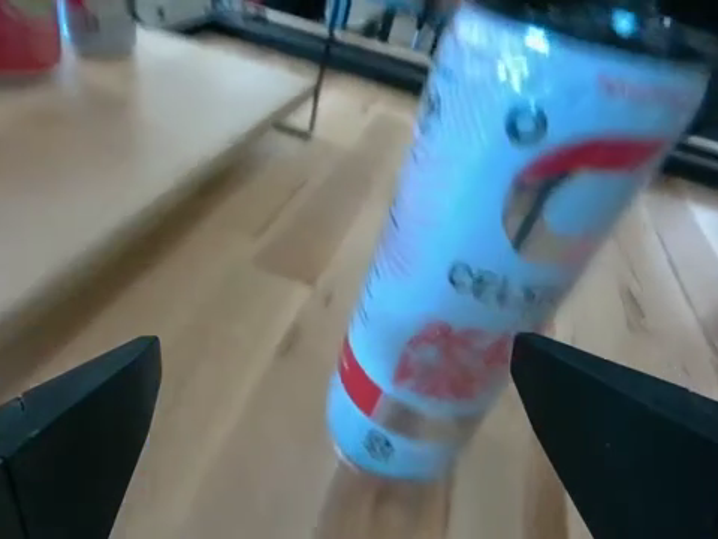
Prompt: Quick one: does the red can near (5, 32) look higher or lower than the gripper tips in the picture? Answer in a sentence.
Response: In the picture, the red can near (5, 32) appears higher than the gripper tips.

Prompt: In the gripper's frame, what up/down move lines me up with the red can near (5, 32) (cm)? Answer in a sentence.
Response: For the arm to point straight at the red can near (5, 32), its up/down shift in the gripper's frame is 9.0 centimeters up.

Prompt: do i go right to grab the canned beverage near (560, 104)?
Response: yes

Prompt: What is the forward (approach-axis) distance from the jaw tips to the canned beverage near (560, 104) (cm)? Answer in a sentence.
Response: The forward distance from the fingertips along the gripper's pointing direction to the canned beverage near (560, 104) is 0.5 centimeters.

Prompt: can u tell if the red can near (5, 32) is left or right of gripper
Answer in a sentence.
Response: With the gripper as reference, the red can near (5, 32) sits to the left.

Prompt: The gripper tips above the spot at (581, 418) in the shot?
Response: Yes.

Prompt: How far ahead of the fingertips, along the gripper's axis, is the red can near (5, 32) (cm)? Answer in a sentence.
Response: Projected onto the approach axis, the distance from the fingertips to the red can near (5, 32) comes to 19.3 centimeters.

